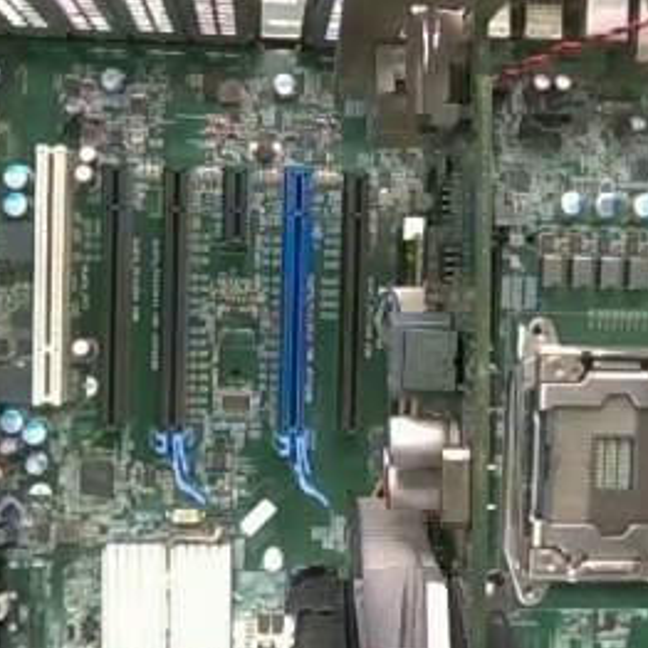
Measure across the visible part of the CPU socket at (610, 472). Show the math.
True size ~ 8.4 cm
Edge pixels: (610, 347), (610, 579)
Size in the image = 579 - 347 = 232 px
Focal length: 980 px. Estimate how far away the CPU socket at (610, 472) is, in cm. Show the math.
Distance = focal length * true size / size in the image = 980 * 8.4 / 232 = 35.5 cm
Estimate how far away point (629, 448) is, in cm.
34.9
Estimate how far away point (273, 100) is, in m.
0.337
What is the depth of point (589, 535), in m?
0.348
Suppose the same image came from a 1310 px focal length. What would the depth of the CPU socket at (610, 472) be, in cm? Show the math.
Distance = focal length * true size / size in the image = 1310 * 8.4 / 232 = 47.4 cm
